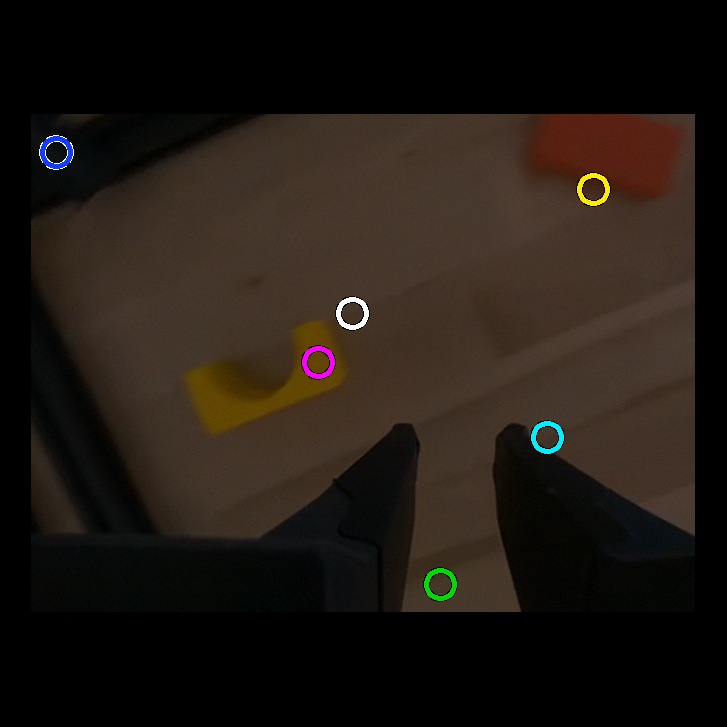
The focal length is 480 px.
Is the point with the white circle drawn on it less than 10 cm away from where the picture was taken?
No.
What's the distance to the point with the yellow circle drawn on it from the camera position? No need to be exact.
21 cm.
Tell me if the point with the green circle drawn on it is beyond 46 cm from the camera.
No.
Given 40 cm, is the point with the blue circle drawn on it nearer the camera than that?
Yes.
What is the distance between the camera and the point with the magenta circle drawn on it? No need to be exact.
21 cm.
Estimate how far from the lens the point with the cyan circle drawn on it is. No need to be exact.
22 cm.
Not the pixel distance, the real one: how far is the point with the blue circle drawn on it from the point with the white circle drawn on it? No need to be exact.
14 cm.
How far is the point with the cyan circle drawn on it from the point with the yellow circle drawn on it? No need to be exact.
12 cm.
